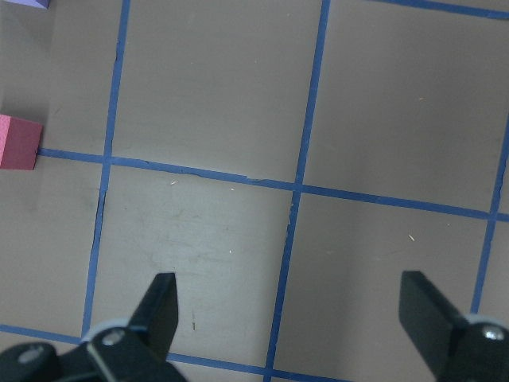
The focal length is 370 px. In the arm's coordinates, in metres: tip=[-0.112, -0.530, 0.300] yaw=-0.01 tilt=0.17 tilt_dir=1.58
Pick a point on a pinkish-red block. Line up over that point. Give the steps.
Pinkish-red block: at (20, 134)
Going straight down, the gripper lands at: (277, 212)
Gap right in the picture ≈ -0.295 m
Gap up in the picture ≈ 0.096 m
Picture right, in the arm's axes = (cos(yaw), sin(yaw)) = (cos(-0.01), sin(-0.01)) = (1.000, -0.010)
Picture up, in the arm's axes = (-sin(yaw), cos(yaw)) = (0.010, 1.000)
Move = gap right · picture right + gap up · picture up = -0.295 · (1.000, -0.010) + 0.096 · (0.010, 1.000) = (-0.294, 0.099) m
Target = tip + move = (-0.112, -0.530) + (-0.294, 0.099) = (-0.406, -0.431) m
Length of the move = √((-0.294)² + 0.099²) = 0.310 m
Lined up before moving (within 0.02 m)? 0.310 ≥ 0.02, so no
